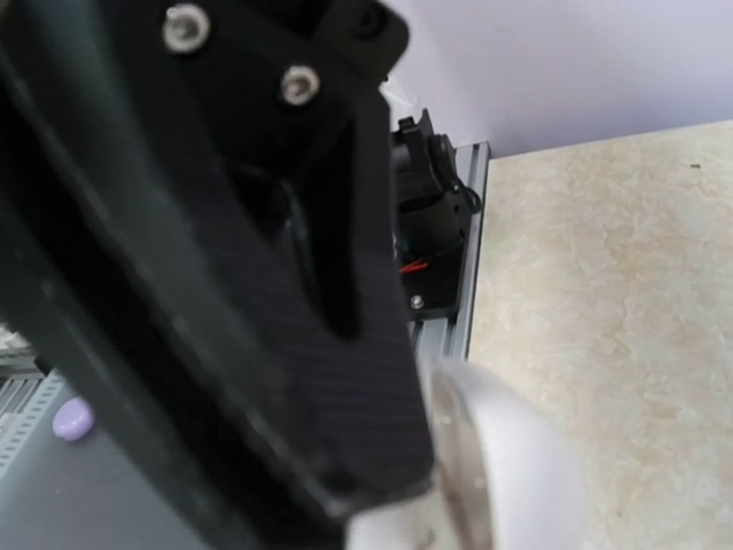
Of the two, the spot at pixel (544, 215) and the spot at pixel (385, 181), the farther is the spot at pixel (544, 215).
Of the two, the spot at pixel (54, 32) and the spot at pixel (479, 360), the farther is the spot at pixel (479, 360).
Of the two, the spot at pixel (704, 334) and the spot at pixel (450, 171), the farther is the spot at pixel (450, 171).
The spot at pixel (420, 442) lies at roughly 5 centimeters from the camera.
